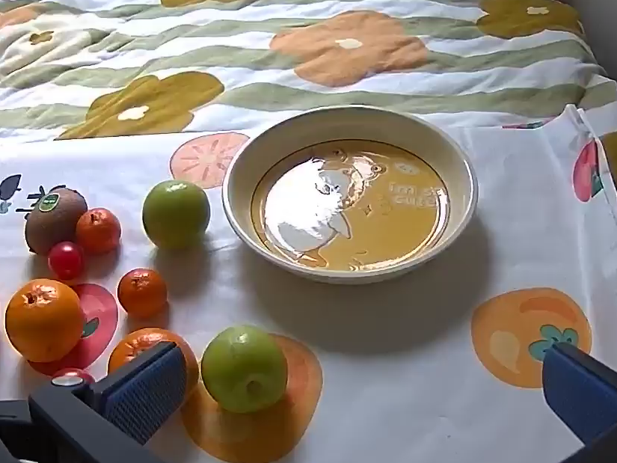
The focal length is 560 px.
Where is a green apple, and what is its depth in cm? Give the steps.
Pixel: (244, 369)
Opposite edges: (244, 325), (244, 414)
Size in the image = 414 - 325 = 89 px
True size ≈ 5.4 cm
Distance = focal length · true size / size in the image = 560 · 5.4 / 89 = 34.0 cm
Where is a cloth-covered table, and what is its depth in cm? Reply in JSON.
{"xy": [428, 429], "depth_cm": 32.5}
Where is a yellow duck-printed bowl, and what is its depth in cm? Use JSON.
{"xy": [241, 205], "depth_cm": 43.3}
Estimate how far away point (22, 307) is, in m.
0.330
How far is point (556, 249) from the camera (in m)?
0.426
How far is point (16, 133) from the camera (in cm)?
86.2
